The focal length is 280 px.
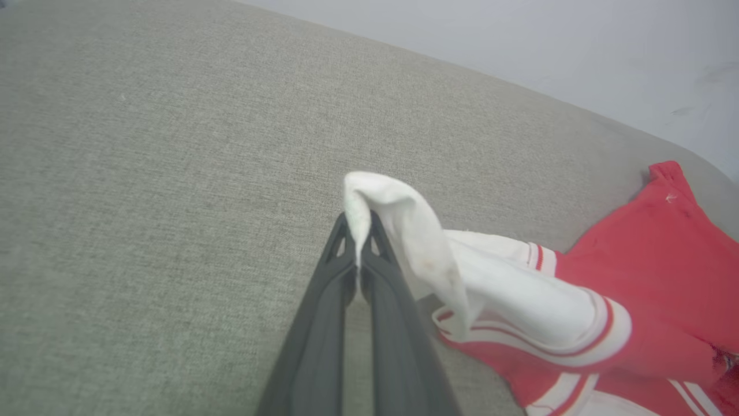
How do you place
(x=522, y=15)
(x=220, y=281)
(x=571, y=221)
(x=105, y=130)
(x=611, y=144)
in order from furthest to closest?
(x=522, y=15) → (x=611, y=144) → (x=571, y=221) → (x=105, y=130) → (x=220, y=281)

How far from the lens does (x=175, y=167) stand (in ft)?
0.519

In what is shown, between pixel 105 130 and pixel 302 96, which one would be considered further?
pixel 302 96

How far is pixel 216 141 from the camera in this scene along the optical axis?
177mm

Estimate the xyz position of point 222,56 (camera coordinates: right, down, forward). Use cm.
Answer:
(-12.4, -12.3, 23.8)

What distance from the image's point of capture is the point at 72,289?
0.375 ft

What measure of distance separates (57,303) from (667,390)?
0.325 m

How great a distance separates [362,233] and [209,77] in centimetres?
20.7

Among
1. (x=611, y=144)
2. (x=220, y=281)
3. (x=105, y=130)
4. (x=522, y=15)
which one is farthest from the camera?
(x=522, y=15)

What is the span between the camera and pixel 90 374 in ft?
0.334

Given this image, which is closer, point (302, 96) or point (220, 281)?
point (220, 281)

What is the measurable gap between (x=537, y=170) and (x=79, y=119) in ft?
1.115

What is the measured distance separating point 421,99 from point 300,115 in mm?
127

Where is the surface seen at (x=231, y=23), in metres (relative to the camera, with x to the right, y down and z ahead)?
(-0.142, -0.186, 0.291)

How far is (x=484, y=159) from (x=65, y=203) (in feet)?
0.894

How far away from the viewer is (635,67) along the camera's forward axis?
546 mm

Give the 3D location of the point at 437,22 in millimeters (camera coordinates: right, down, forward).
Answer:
(129, -321, 503)

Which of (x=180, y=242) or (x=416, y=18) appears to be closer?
(x=180, y=242)

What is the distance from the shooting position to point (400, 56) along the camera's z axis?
1.144ft

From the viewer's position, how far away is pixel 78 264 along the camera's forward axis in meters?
0.120

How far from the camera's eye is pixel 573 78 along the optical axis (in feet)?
1.874

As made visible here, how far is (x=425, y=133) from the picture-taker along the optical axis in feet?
0.784

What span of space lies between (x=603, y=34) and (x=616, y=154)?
347mm
